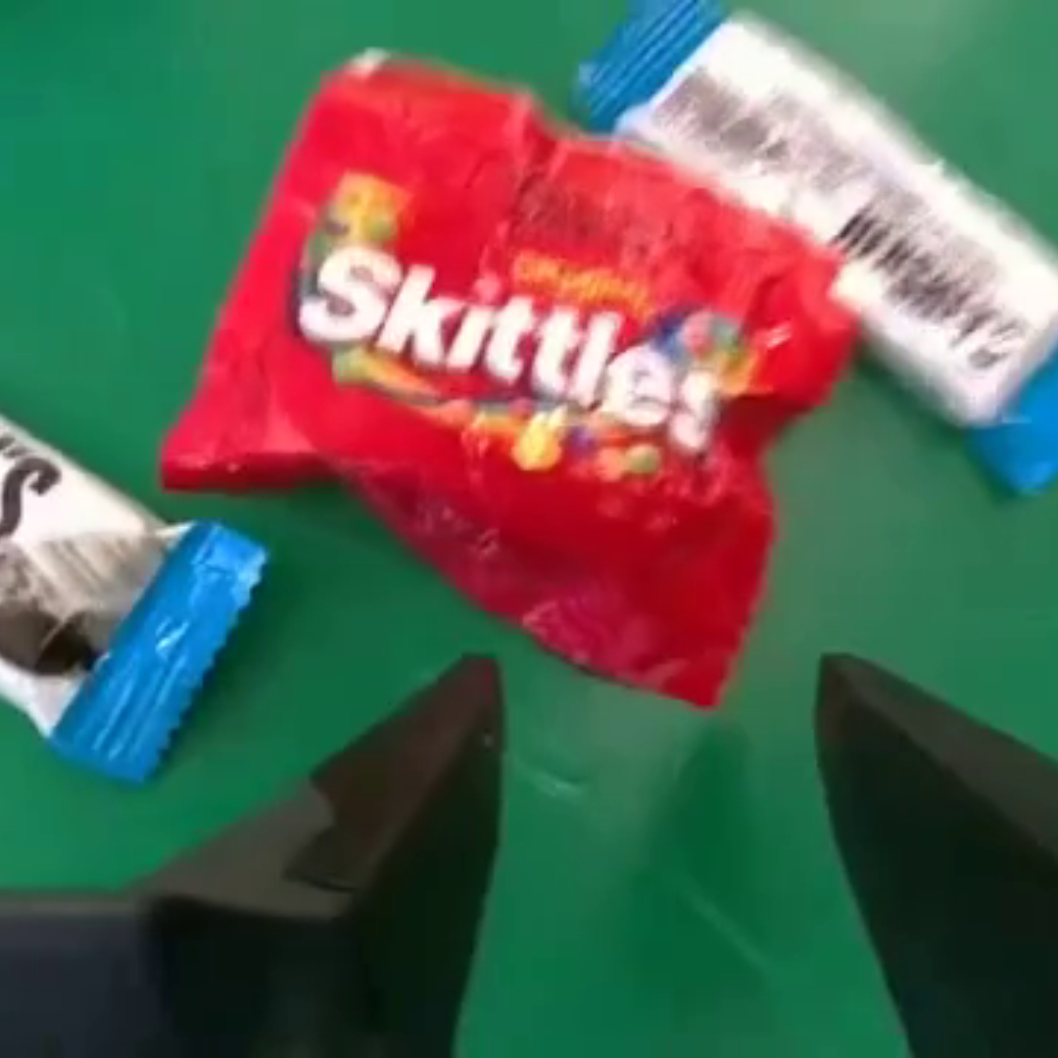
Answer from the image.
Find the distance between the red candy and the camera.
12 cm

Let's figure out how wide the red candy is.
7 cm

